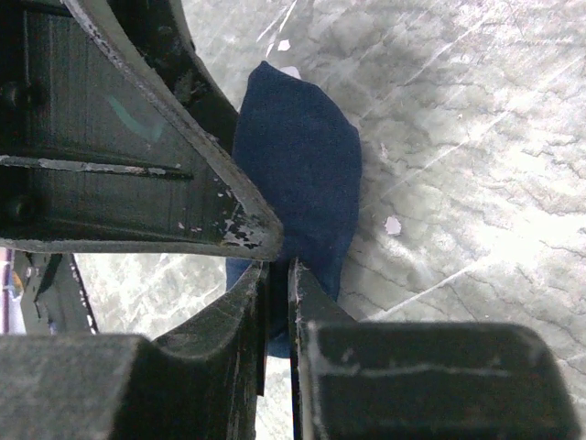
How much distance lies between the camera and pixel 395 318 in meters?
0.146

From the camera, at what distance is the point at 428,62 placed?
14.7 centimetres

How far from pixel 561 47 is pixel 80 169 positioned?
14.4 cm

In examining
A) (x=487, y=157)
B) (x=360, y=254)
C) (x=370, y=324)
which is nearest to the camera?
(x=370, y=324)

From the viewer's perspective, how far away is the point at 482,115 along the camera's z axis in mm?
132

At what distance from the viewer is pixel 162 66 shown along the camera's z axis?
16.6cm

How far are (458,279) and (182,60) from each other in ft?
0.454

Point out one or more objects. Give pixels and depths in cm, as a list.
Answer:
- navy cloth (298, 169): 14.7 cm

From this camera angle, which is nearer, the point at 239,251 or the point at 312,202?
the point at 239,251

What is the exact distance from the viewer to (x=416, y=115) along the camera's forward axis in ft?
0.486

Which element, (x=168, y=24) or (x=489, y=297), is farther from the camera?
(x=168, y=24)

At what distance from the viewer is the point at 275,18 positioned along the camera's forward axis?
0.209 m

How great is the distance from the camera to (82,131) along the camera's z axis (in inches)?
4.31

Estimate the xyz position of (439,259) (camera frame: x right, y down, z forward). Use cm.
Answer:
(5.1, 1.4, 13.7)

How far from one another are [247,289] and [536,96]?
106mm

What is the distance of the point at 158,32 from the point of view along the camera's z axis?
0.159 metres

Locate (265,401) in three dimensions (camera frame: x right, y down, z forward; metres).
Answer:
(-0.013, 0.085, 0.187)

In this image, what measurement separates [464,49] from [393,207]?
61mm
